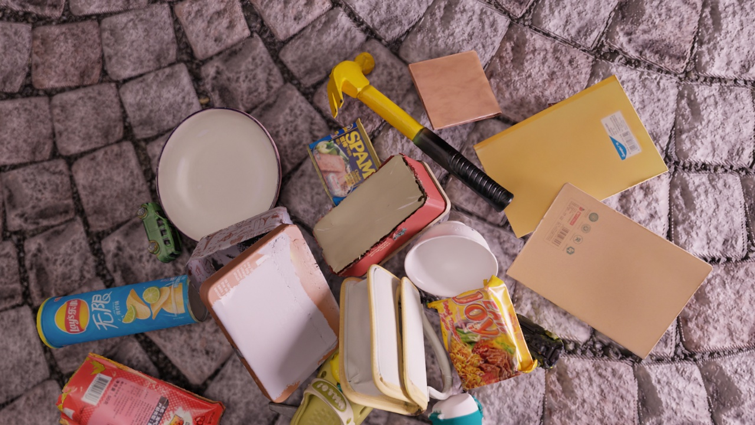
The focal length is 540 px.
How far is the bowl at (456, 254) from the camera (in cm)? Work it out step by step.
Edge pixels: (404, 261), (497, 262)
Physical size ≈ 12.2 cm
Apparent size = sqrt((497 - 404)^2 + (262 - 261)^2) = 93 px
Depth = focal length * physical size / apparent size = 540 * 12.2 / 93 = 70.8 cm
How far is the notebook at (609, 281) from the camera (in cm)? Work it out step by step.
Edge pixels: (537, 225), (679, 313)
Physical size ≈ 21.9 cm
Apparent size = sqrt((679 - 537)^2 + (313 - 225)^2) = 167 px
Depth = focal length * physical size / apparent size = 540 * 21.9 / 167 = 70.8 cm
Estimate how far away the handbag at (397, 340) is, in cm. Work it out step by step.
Edge pixels: (379, 265), (379, 409)
Physical size ≈ 18.0 cm
Apparent size = 409 - 265 = 144 px
Depth = focal length * physical size / apparent size = 540 * 18.0 / 144 = 67.5 cm
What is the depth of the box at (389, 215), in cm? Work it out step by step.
Edge pixels: (324, 258), (435, 176)
Physical size ≈ 17.5 cm
Apparent size = sqrt((435 - 324)^2 + (258 - 176)^2) = 138 px
Depth = focal length * physical size / apparent size = 540 * 17.5 / 138 = 68.5 cm
